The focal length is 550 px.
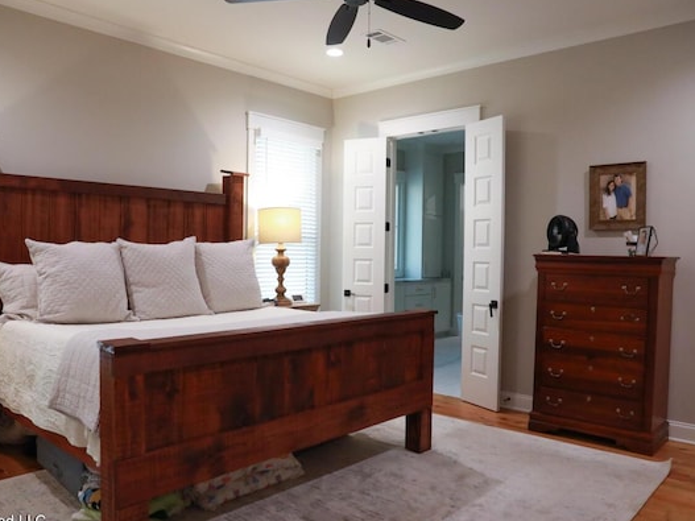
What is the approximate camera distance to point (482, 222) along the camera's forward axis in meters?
4.47

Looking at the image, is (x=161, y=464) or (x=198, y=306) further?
(x=198, y=306)

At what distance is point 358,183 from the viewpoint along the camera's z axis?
530 cm

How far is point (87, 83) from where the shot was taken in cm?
394

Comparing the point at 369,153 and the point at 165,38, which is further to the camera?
the point at 369,153

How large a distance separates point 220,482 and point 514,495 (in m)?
1.45

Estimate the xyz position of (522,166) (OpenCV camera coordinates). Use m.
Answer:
(1.41, -0.75, 4.41)

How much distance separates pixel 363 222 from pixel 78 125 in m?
2.54

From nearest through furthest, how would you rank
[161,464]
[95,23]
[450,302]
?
1. [161,464]
2. [95,23]
3. [450,302]

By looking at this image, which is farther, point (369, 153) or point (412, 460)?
point (369, 153)

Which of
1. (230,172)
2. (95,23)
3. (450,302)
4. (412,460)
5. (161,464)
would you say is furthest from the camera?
(450,302)

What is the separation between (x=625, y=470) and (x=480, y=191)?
227 cm

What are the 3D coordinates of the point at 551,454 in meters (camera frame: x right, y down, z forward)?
(1.25, 1.18, 3.34)

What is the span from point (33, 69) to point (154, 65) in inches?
35.3

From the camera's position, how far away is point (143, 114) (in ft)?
14.0

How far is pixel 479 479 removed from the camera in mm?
2923

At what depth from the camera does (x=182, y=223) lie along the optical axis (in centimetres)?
439

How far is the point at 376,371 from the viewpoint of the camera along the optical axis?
2.99 m

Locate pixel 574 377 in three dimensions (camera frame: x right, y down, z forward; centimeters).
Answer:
(154, 79, 371)

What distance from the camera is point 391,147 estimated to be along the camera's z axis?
17.3ft

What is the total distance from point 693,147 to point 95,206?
4.08 metres

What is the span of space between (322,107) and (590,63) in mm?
2588

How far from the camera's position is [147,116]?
14.0 ft
